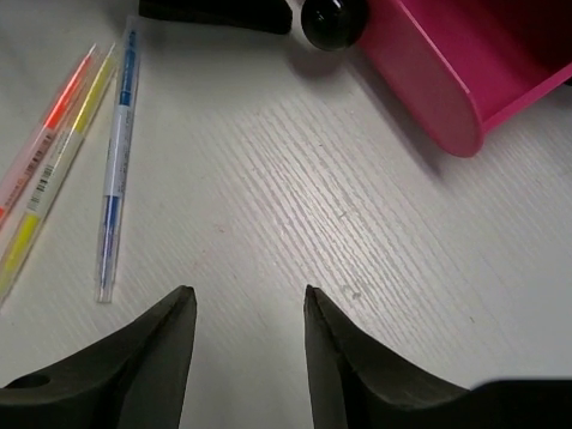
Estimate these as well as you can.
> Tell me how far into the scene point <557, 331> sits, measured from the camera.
Its depth is about 0.228 m.
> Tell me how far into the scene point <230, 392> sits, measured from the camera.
Its depth is about 0.222 m.
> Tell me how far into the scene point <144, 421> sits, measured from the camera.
Its depth is about 0.087 m.
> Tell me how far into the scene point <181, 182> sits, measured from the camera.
Its depth is about 0.244 m.
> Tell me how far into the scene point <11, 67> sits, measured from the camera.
Its depth is about 0.258 m.
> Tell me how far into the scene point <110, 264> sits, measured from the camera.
Its depth is about 0.235 m.
